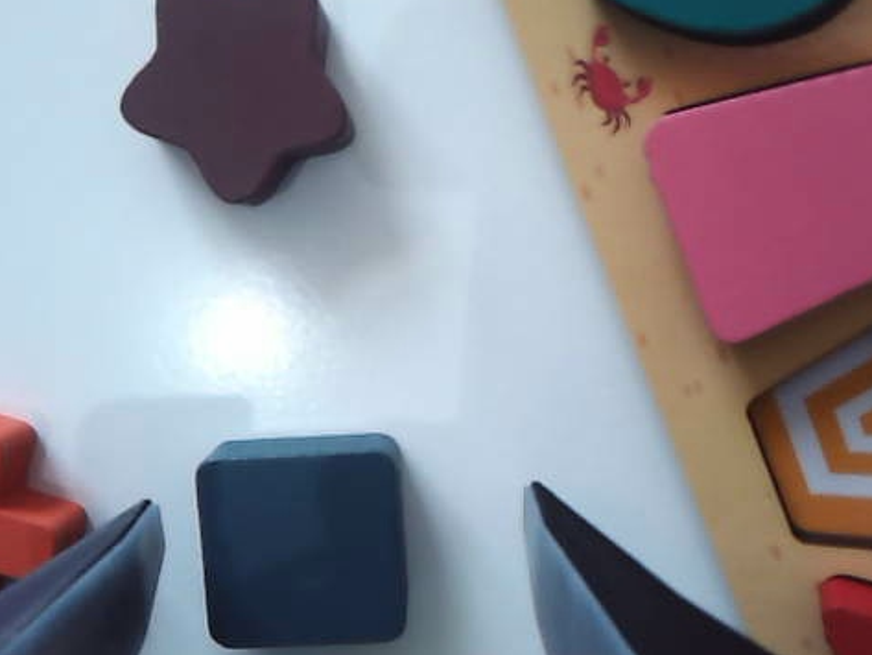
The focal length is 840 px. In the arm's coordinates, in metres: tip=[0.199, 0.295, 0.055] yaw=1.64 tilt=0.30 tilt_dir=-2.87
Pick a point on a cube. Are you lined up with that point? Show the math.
Cube: pixel (303, 537)
Going straight down, the gripper lands at: (340, 515)
Error right in the image ≈ -0.006 m
Error up in the image ≈ -0.003 m
Image right, in the arm's axes = (cos(yaw), sin(yaw)) = (cos(1.64), sin(1.64)) = (-0.069, 0.998)
Image up, in the arm's axes = (-sin(yaw), cos(yaw)) = (-0.998, -0.069)
Move = error right * image right + error up * image up = -0.006 * (-0.069, 0.998) + (-0.003) * (-0.998, -0.069) = (0.003, -0.006) m
New position = tip + move = (0.199, 0.295) + (0.003, -0.006) = (0.202, 0.289) m
Length of the move = sqrt(0.003^2 + (-0.006)^2) = 0.007 m
Lined up (within 0.02 m)? 0.007 < 0.02, so yes
